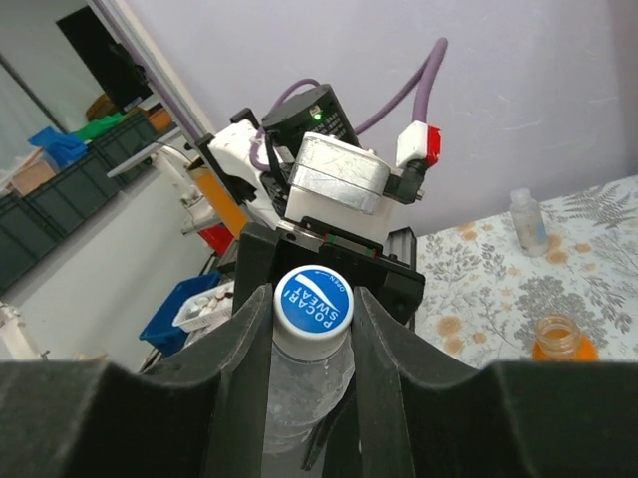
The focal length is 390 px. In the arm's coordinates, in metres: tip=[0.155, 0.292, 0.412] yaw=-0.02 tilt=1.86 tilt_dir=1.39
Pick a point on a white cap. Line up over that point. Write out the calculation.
White cap: pixel (313, 294)
Where the gripper would land: below the picture
Offset right in the picture ≈ 0.005 m
Offset up in the picture ≈ -0.016 m (measured in the arm's xy plane; from this camera angle, the point appears above the landing spot)
Picture right, in the arm's axes = (cos(yaw), sin(yaw)) = (cos(-0.02), sin(-0.02)) = (1.000, -0.020)
Picture up, in the arm's axes = (-sin(yaw), cos(yaw)) = (0.020, 1.000)
Move = offset right × picture right + offset up × picture up = 0.005 × (1.000, -0.020) + (-0.016) × (0.020, 1.000) = (0.005, -0.016) m
Goal = tip + move = (0.155, 0.292) + (0.005, -0.016) = (0.160, 0.276) m
Length of the move = √(0.005² + (-0.016)²) = 0.017 m
Already lined up (within 0.02 m)? 0.017 < 0.02, so yes
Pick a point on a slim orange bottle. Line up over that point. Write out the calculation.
Slim orange bottle: pixel (561, 343)
Where the gripper would land: below the picture
Offset right in the picture ≈ 0.128 m
Offset up in the picture ≈ 0.165 m
Picture right, in the arm's axes = (cos(yaw), sin(yaw)) = (cos(-0.02), sin(-0.02)) = (1.000, -0.020)
Picture up, in the arm's axes = (-sin(yaw), cos(yaw)) = (0.020, 1.000)
Move = offset right × picture right + offset up × picture up = 0.128 × (1.000, -0.020) + 0.165 × (0.020, 1.000) = (0.131, 0.162) m
Goal = tip + move = (0.155, 0.292) + (0.131, 0.162) = (0.286, 0.454) m
Length of the move = √(0.131² + 0.162²) = 0.208 m
Already lined up (within 0.02 m)? 0.208 ≥ 0.02, so no
